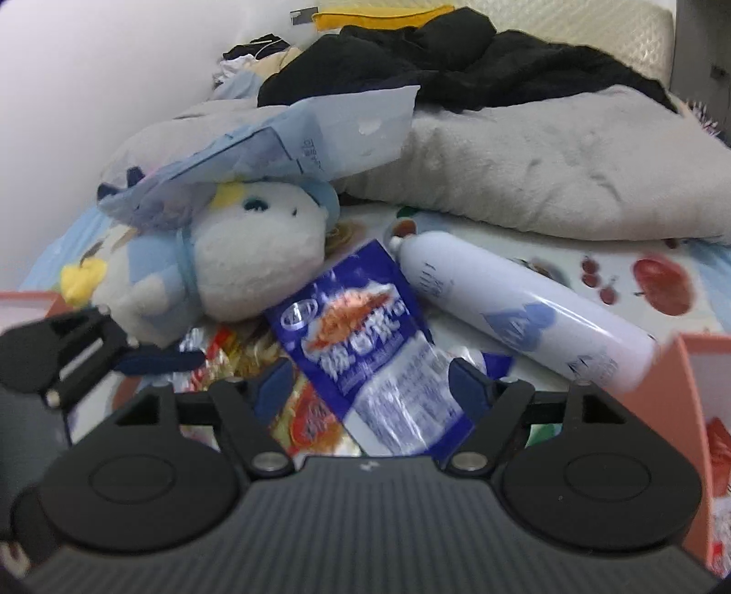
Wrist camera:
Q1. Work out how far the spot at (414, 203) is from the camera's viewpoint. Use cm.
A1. 39.7

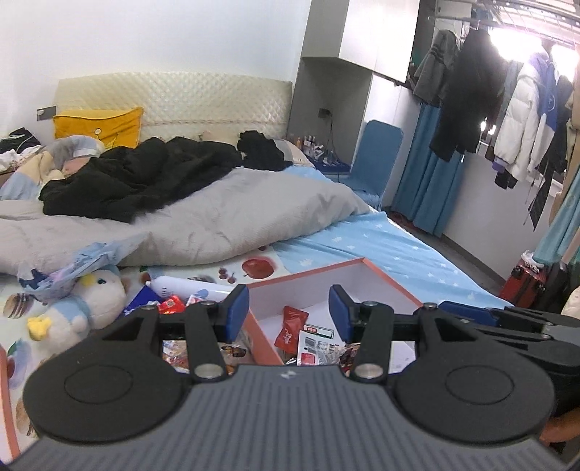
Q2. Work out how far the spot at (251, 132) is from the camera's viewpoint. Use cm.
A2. 170.4

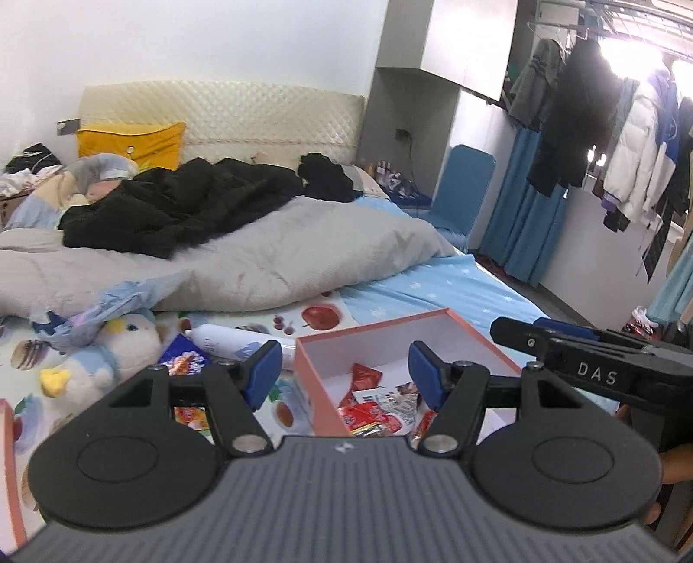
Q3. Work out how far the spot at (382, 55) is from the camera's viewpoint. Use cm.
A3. 179.7

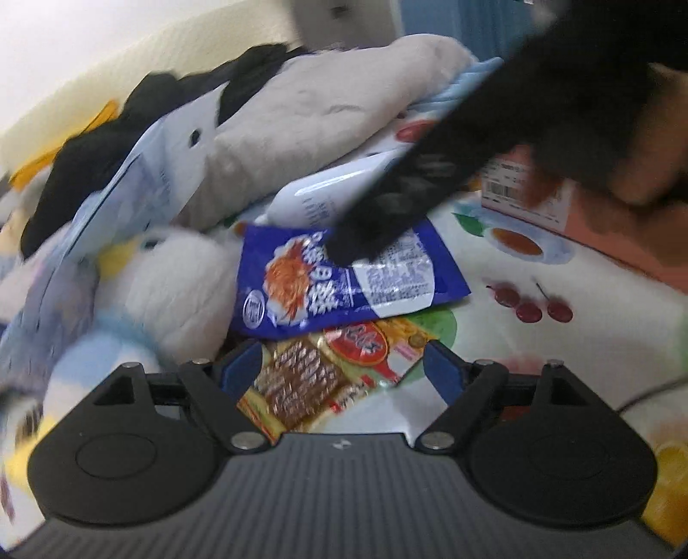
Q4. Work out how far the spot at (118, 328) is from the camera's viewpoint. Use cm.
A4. 16.1

